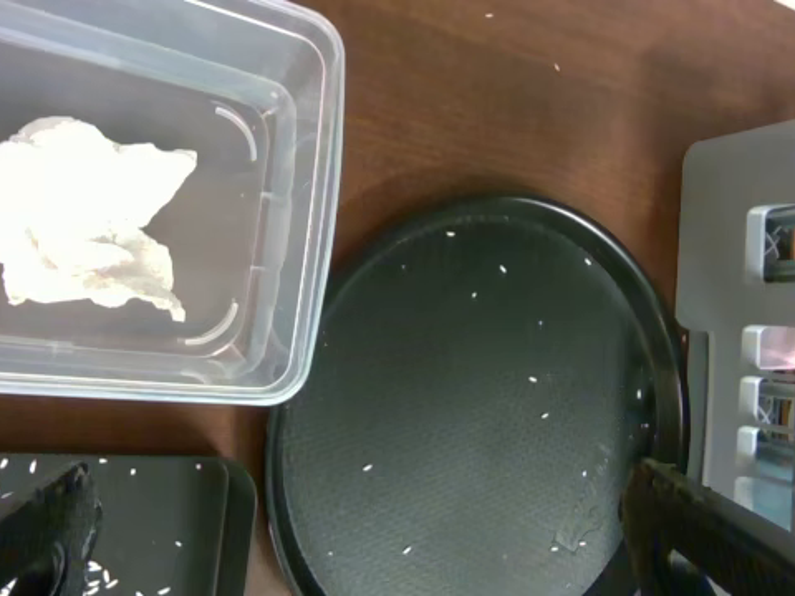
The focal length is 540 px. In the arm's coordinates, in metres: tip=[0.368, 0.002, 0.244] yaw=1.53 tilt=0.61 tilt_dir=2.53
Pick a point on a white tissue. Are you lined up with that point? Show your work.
White tissue: pixel (83, 217)
Where the gripper would land if it went straight down: (215, 372)
Gap right in the image ≈ -0.071 m
Gap up in the image ≈ 0.083 m
Image right, in the arm's axes = (cos(yaw), sin(yaw)) = (cos(1.53), sin(1.53)) = (0.041, 0.999)
Image up, in the arm's axes = (-sin(yaw), cos(yaw)) = (-0.999, 0.041)
Move = gap right × image right + gap up × image up = -0.071 × (0.041, 0.999) + 0.083 × (-0.999, 0.041) = (-0.086, -0.068) m
Goal = tip + move = (0.368, 0.002) + (-0.086, -0.068) = (0.282, -0.066) m
Distance to move = √((-0.086)² + (-0.068)²) = 0.110 m
Lined up (within 0.02 m)? 0.110 ≥ 0.02, so no
